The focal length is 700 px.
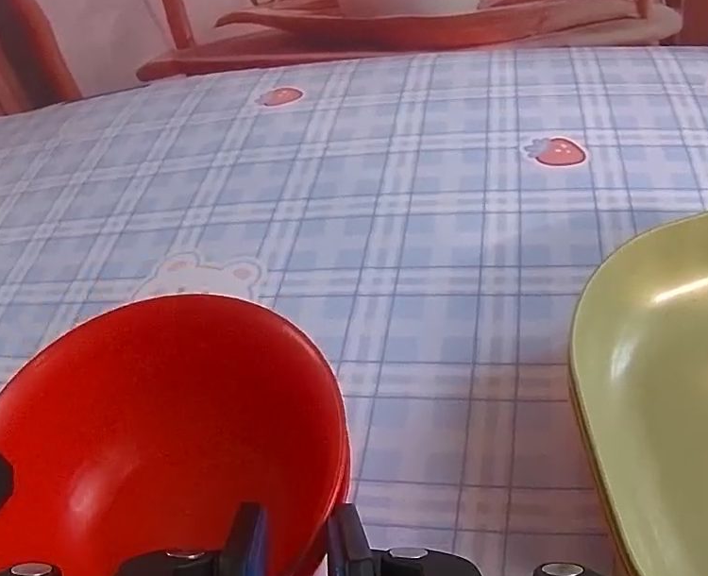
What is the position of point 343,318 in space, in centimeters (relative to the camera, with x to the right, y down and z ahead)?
(-0.5, 1.3, 29.9)

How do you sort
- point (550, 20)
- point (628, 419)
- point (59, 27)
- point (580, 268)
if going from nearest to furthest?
point (628, 419)
point (580, 268)
point (550, 20)
point (59, 27)

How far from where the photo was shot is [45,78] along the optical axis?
2.060 feet

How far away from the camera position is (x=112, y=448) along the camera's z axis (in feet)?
0.618

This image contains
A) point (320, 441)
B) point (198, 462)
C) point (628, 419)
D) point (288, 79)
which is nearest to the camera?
point (320, 441)

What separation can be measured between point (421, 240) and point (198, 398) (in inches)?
6.50

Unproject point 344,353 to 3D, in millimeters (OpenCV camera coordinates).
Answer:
(-4, 27, 286)

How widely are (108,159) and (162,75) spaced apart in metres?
0.216

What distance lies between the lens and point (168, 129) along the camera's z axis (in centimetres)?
45.4

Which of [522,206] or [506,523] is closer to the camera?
[506,523]

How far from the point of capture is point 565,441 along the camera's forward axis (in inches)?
9.33

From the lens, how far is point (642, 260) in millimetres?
227

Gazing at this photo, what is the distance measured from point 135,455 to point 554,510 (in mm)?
135

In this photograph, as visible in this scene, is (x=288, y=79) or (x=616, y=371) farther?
(x=288, y=79)

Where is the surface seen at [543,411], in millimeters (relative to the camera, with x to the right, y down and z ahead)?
(69, 44, 248)

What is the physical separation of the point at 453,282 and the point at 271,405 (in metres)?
0.144

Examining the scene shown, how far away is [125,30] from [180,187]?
0.942 feet

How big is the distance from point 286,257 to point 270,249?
0.035 feet

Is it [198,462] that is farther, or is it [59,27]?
[59,27]

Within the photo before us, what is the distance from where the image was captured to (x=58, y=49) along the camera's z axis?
1.983 ft

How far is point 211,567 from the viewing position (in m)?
0.094

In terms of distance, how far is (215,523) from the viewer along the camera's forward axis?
0.553 ft

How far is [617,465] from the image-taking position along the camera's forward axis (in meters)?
0.199
